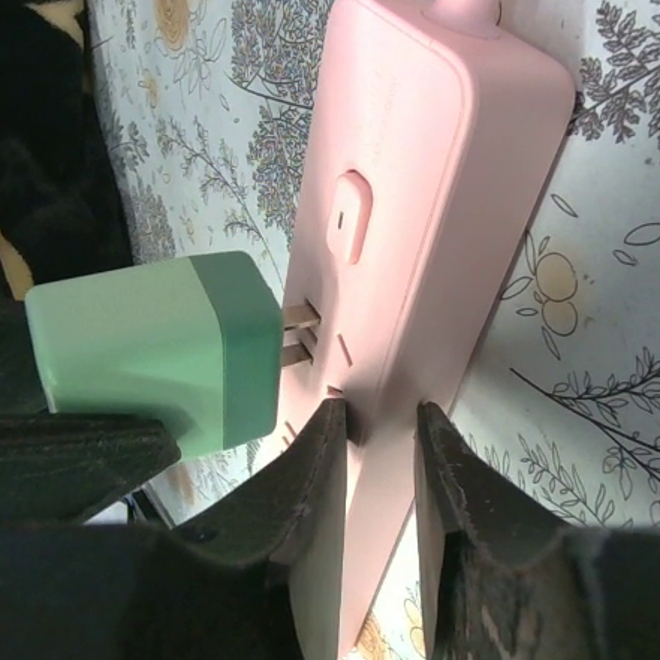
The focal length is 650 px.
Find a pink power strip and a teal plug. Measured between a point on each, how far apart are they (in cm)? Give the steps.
Pink power strip: pixel (440, 114), depth ≈ 10.0 cm
Teal plug: pixel (159, 334), depth ≈ 11.9 cm
Difference across the image ≈ 6.1 cm
Depth difference = 11.9 - 10.0 = 1.9 cm
Distance = √(difference across the image² + depth difference²) = √(6.1² + 1.9²) = 6.4 cm
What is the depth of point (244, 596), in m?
0.05
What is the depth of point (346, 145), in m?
0.12
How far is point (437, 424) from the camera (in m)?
0.12
